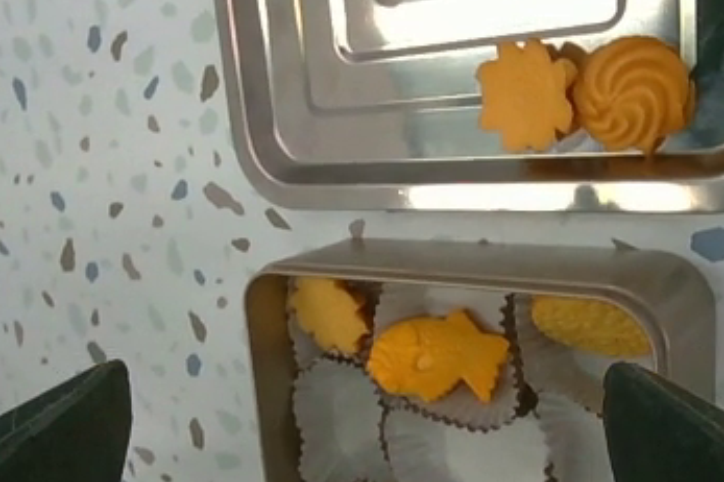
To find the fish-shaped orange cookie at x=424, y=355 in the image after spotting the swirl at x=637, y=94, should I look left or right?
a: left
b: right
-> a
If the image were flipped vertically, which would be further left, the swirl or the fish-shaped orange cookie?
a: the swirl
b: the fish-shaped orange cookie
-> b
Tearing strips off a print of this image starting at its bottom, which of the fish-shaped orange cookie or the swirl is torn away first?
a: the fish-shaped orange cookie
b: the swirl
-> a
